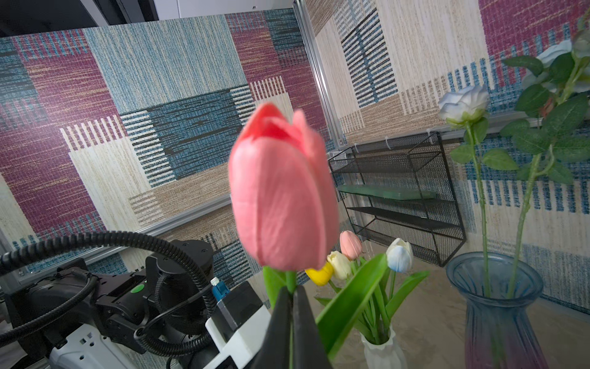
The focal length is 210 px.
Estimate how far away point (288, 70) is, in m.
0.799
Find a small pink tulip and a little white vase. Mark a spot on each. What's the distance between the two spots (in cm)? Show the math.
Small pink tulip: pixel (351, 245), depth ~ 31.7 cm
Little white vase: pixel (381, 351), depth ~ 29.9 cm
Difference in the image plane ~ 14.3 cm
Depth difference = 31.7 - 29.9 = 1.8 cm
Distance = sqrt(difference in the image plane**2 + depth difference**2) = sqrt(14.3**2 + 1.8**2) = 14.4 cm
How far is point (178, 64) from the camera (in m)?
0.647
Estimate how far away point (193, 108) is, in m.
0.668
